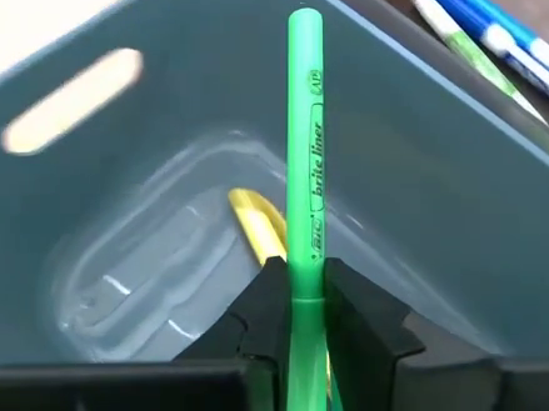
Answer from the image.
the yellow marker at (258, 224) ↔ the green marker at (307, 149) distance (mm) = 67
the yellow marker at (258, 224) vs pixel (340, 336) nearer camera = pixel (340, 336)
depth of the green marker at (307, 149) (mm) = 101
pixel (452, 151)/pixel (153, 121) closer to camera = pixel (452, 151)
